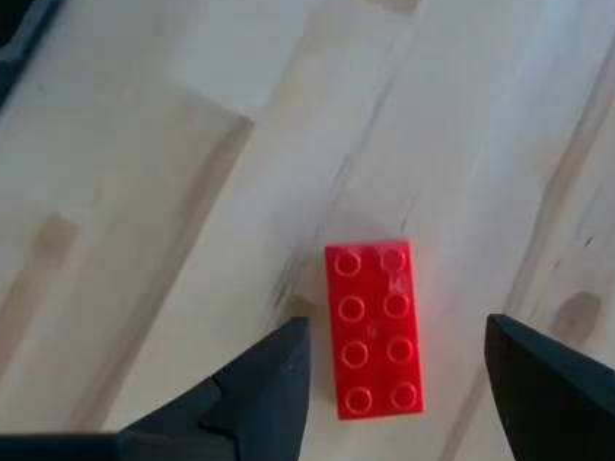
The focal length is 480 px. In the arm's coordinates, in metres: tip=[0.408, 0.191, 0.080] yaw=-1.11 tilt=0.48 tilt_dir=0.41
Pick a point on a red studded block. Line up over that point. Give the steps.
Red studded block: pixel (370, 273)
Spot straight below the gripper: (382, 326)
Error right in the picture ≈ -0.005 m
Error up in the picture ≈ 0.020 m
Picture right, in the arm's axes = (cos(yaw), sin(yaw)) = (cos(-1.11), sin(-1.11)) = (0.445, -0.896)
Picture up, in the arm's axes = (-sin(yaw), cos(yaw)) = (0.896, 0.445)
Move = error right · picture right + error up · picture up = -0.005 · (0.445, -0.896) + 0.020 · (0.896, 0.445) = (0.016, 0.013) m
Goal = tip + move = (0.408, 0.191) + (0.016, 0.013) = (0.424, 0.204) m
Distance to move = √(0.016² + 0.013²) = 0.021 m
Lined up before the move (within 0.02 m)? 0.021 ≥ 0.02, so no
